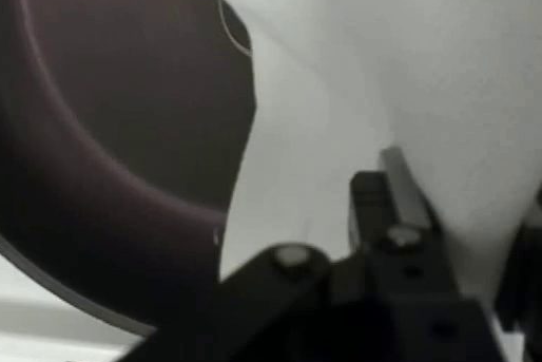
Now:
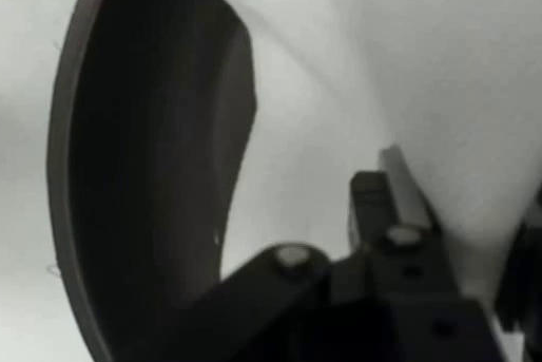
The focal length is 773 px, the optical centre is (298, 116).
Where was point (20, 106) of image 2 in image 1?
out of view
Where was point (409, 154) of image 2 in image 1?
moved
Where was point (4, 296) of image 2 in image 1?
out of view
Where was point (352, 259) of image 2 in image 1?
on the gripper
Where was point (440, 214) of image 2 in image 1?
on the gripper
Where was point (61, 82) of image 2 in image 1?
out of view
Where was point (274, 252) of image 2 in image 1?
on the gripper
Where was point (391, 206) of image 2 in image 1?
on the gripper
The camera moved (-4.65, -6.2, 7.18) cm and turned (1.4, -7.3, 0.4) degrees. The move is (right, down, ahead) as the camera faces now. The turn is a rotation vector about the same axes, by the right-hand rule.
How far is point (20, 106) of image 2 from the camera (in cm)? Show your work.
In image 1: out of view, so can't triangulate
Estimated depth ≈ 28.3 cm
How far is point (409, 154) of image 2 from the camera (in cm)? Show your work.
In image 1: it moved, so can't triangulate
Estimated depth ≈ 15.0 cm
